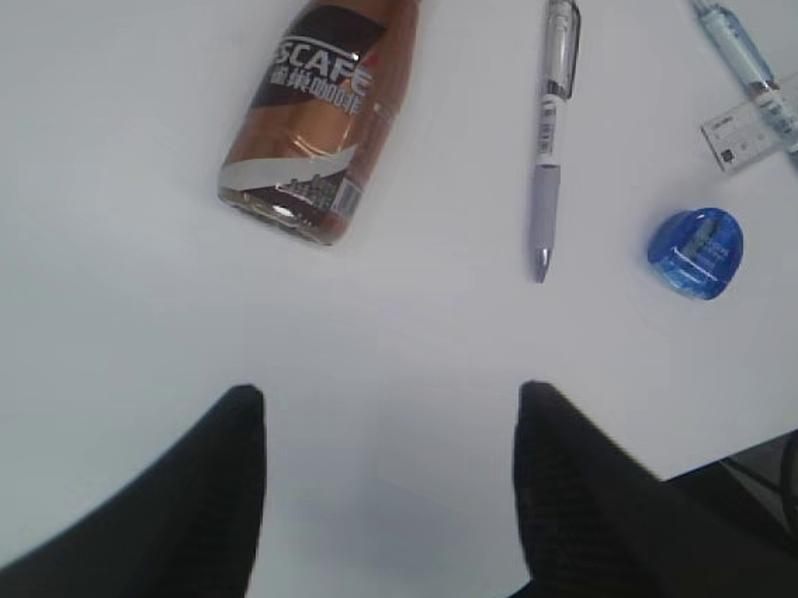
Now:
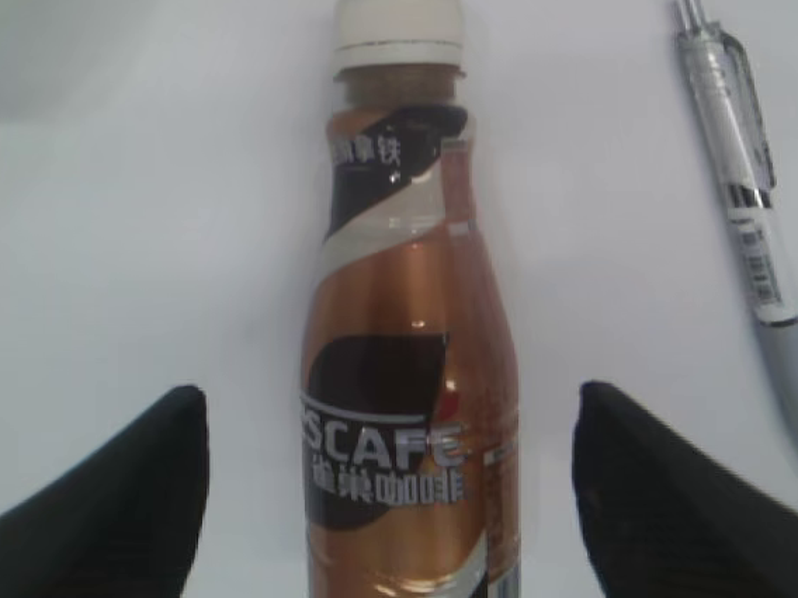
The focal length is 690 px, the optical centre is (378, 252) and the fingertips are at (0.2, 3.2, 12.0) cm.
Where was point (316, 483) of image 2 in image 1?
[271, 82]
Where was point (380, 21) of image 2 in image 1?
out of view
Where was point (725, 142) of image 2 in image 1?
[554, 56]
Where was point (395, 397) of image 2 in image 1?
[346, 42]
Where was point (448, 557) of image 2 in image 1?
[332, 142]
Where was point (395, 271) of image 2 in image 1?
out of view
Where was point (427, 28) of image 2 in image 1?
out of view
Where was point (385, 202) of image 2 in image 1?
out of view
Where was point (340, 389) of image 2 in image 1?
[317, 28]
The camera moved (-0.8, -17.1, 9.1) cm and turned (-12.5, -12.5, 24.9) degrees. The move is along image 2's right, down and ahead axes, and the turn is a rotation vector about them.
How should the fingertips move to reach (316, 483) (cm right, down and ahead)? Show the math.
Same point in image 1: (271, 82)
Lens distortion: small
Corrected for the turn = (271, 82) rotated by (12.5, 12.5, -24.9) degrees = (318, -46)
Parallax in y = -46 - 483 = -529 px
Pixels from centre = -46 - 252 = -298 px
Depth = (focal length * move down - pixels from centre * move ahead) / parallax = (690 * (-17.1) - (-298) * 9.1) / (-529) = (-11799 - (-2711.8)) / (-529) = -9087.2 / (-529) = 17.2 cm
Right of the camera = (x - centre x) * depth / focal length = (316 - 378) * 17.2 / 690 = -1.5 cm
Down from the camera = (y - centre y) * depth / focal length = (483 - 252) * 17.2 / 690 = 5.8 cm
Offset = (right, down, depth) - fingertips = (-1.5, 5.8, 17.2) - (0.2, 3.2, 12.0) = (-1.7, 2.6, 5.2) cm
Would closing now pinch that exact spot? no
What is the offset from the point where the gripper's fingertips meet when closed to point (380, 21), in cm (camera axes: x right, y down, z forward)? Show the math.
Same point in image 1: out of view, so can't triangulate
Depth by eye ~ 16.2 cm
Right of the camera = (x - centre x) * depth / focal length = (380 - 378) * 16.2 / 690 = 0.0 cm
Down from the camera = (y - centre y) * depth / focal length = (21 - 252) * 16.2 / 690 = -5.4 cm
Offset = (right, down, depth) - fingertips = (0.0, -5.4, 16.2) - (0.2, 3.2, 12.0) = (-0.2, -8.6, 4.2) cm
Would closing now pinch that exact spot? no
